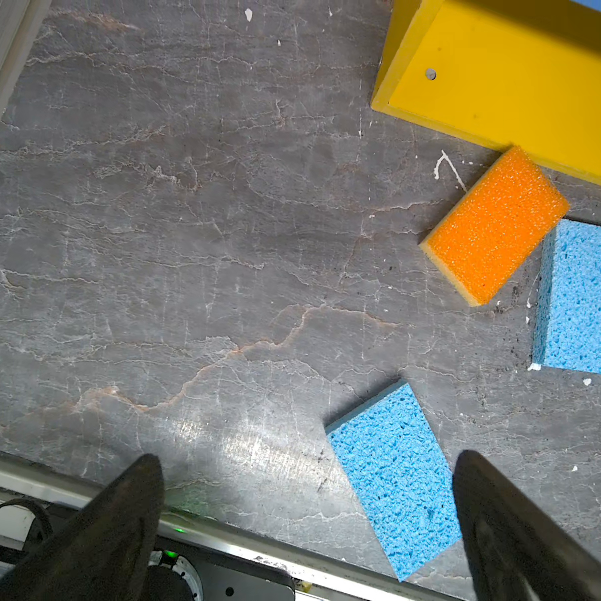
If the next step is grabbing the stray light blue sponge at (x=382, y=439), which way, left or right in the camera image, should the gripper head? Right.
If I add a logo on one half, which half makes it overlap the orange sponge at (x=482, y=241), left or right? Right.
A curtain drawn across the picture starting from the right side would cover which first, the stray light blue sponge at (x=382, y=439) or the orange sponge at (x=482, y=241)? The orange sponge.
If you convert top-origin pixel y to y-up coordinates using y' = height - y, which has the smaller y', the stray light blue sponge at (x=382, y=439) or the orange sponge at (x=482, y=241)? The stray light blue sponge.
